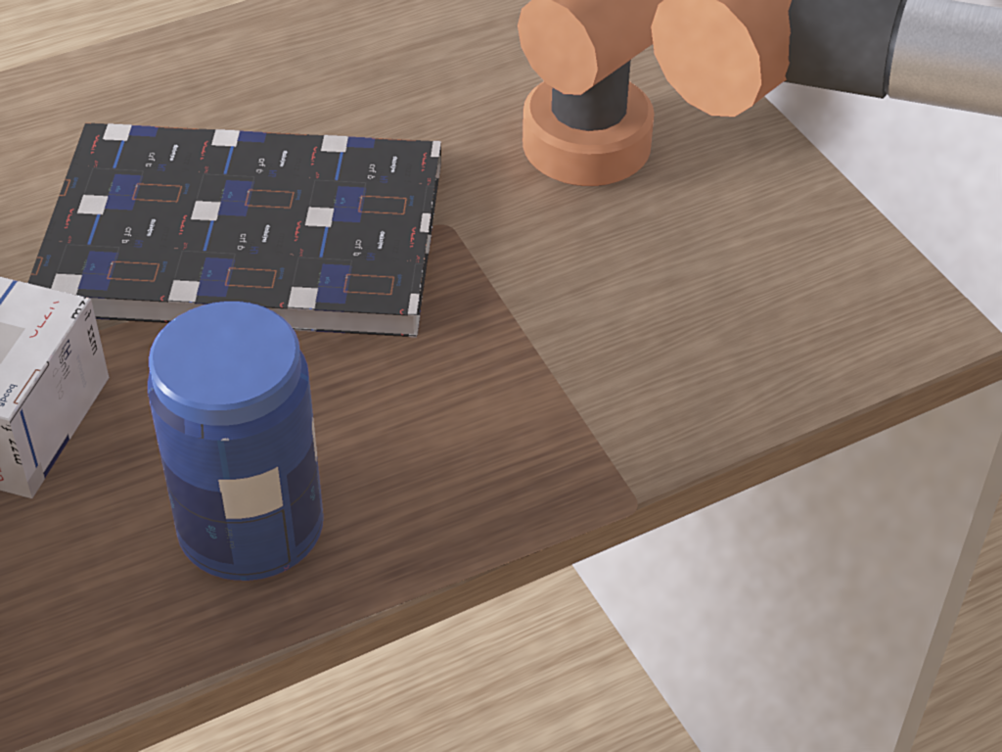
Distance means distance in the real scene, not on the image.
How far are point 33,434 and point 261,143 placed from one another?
28.7 cm

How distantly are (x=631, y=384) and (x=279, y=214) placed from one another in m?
0.251

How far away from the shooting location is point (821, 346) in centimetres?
105.9

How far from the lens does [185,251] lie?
108.1 cm

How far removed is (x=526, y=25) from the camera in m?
1.097

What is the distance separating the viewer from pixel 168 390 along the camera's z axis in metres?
0.840

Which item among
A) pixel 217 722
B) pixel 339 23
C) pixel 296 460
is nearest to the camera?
pixel 296 460

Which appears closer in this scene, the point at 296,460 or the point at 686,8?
the point at 686,8

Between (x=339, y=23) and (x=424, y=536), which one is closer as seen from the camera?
(x=424, y=536)

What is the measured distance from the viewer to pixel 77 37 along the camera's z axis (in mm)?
2566

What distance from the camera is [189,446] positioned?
2.800 ft

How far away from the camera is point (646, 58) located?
1.249 meters

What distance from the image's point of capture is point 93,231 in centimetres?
109.2

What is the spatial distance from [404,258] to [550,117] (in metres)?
0.151

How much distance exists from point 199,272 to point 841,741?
2.365 ft

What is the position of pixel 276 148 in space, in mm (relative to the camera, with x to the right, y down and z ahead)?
(-147, -149, 1148)

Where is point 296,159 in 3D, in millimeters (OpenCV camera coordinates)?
(-134, -141, 1141)
